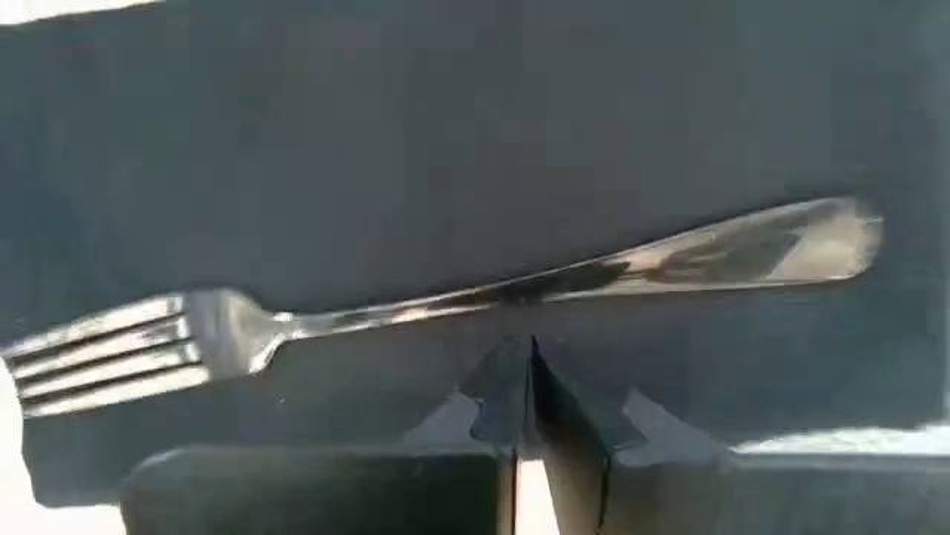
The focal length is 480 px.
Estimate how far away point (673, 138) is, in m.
0.103
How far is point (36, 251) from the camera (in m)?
0.123
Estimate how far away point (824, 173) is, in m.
0.101
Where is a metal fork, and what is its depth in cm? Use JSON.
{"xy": [490, 297], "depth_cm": 11.3}
